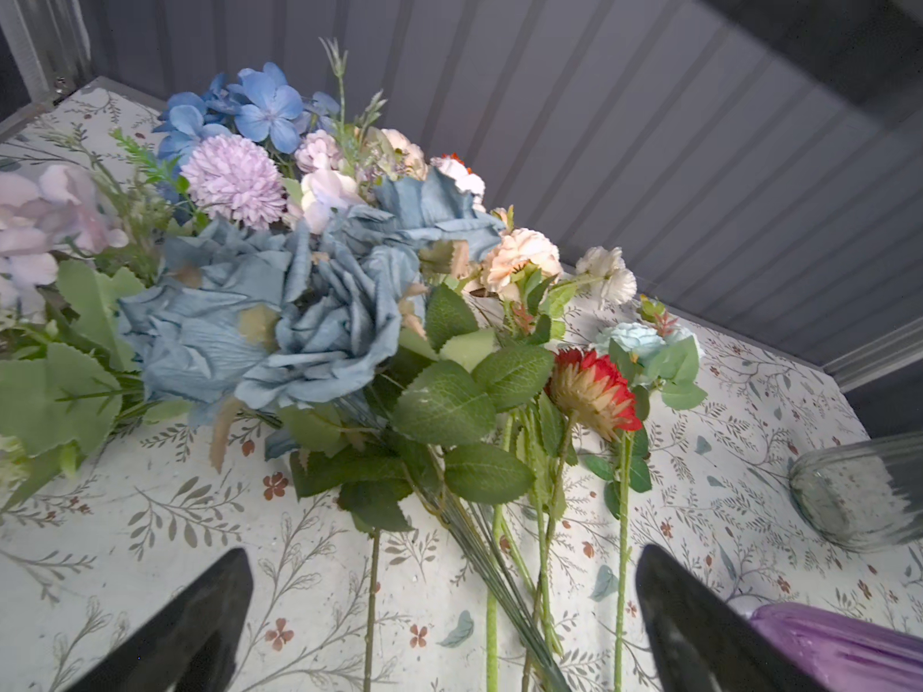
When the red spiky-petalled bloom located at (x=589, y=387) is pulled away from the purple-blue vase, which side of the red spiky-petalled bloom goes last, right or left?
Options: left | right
right
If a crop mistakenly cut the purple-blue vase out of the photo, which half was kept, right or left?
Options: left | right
left
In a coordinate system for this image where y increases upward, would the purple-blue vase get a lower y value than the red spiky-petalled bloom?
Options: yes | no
yes
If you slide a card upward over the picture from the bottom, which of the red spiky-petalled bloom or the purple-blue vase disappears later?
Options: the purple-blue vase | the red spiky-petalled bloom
the red spiky-petalled bloom
